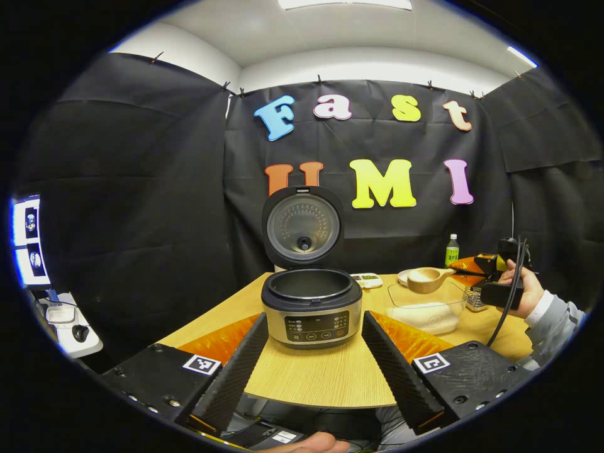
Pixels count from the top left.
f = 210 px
The camera is separated from the surface at x=418, y=205 by 90.7 cm.
The depth at the pale wooden table @ x=321, y=377 is 26.4 cm.
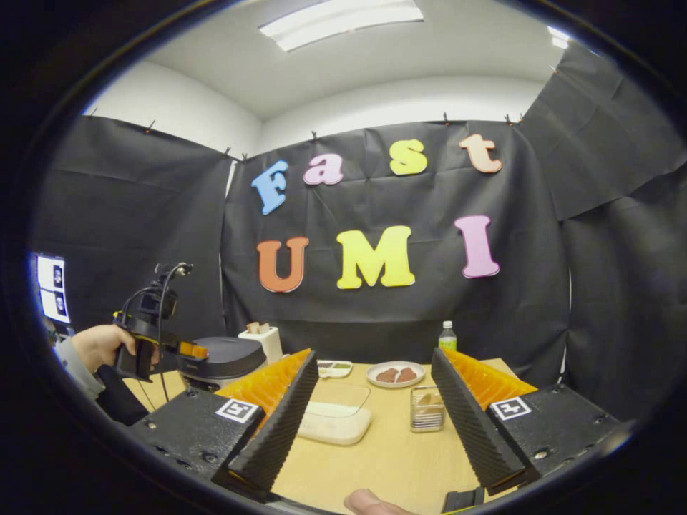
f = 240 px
The camera is separated from the rice box @ x=335, y=418 by 35.2 cm.
The depth at the holder @ x=426, y=409 is 32.4 cm.
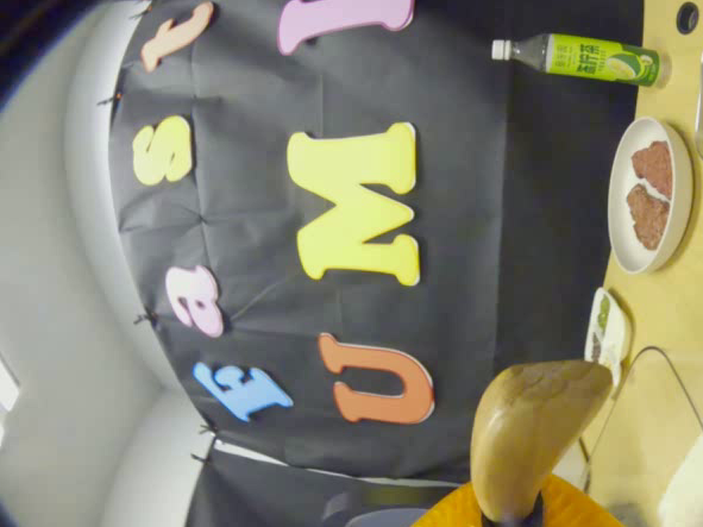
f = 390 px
The camera is separated from the surface at x=571, y=269 by 61.7 cm.
The depth at the green-labelled plastic bottle @ x=590, y=60 is 31.8 cm.
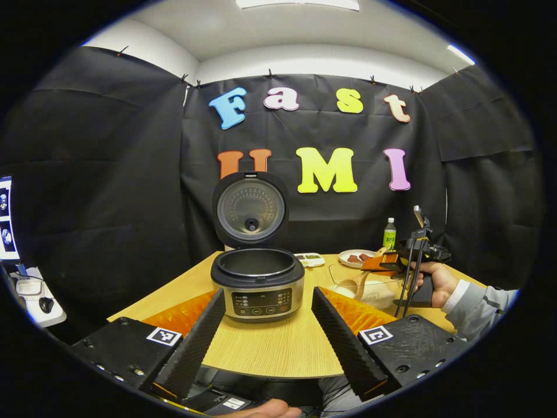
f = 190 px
The camera is separated from the open rice cooker @ x=257, y=283 by 33.2 cm.
The depth at the meat plate @ x=355, y=257 is 78.2 cm.
